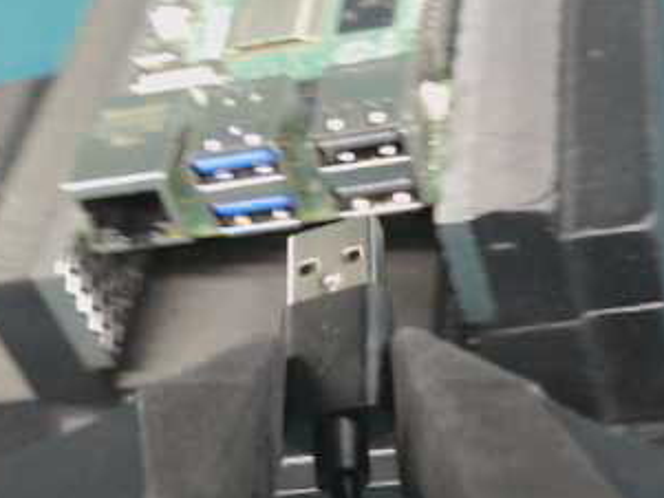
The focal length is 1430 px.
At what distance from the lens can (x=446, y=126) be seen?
217mm

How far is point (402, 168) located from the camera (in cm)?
20.2

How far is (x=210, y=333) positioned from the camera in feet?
0.768

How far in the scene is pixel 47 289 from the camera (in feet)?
0.713

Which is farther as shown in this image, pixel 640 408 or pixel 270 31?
pixel 270 31

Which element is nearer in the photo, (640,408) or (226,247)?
(640,408)

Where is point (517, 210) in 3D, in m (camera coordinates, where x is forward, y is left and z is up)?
(0.197, -0.025, 0.005)

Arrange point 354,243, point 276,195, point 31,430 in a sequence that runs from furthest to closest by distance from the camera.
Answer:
point 31,430, point 276,195, point 354,243

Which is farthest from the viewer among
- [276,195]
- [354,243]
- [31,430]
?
[31,430]

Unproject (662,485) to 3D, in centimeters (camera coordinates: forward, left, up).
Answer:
(9.8, -2.3, -1.6)

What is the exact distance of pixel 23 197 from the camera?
0.233 metres

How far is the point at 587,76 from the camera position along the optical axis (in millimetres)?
226

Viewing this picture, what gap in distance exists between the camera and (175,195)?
0.209 metres

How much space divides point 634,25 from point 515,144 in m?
0.040

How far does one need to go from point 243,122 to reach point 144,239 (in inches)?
0.98

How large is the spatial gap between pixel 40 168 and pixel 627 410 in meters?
0.103

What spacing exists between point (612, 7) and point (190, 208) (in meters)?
0.079

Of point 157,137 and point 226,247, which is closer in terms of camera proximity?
point 157,137

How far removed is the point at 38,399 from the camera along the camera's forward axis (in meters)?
0.236

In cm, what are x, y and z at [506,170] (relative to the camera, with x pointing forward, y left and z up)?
(20.4, -2.5, 1.1)

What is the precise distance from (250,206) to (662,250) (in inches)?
2.33

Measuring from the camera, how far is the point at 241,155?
0.666 feet
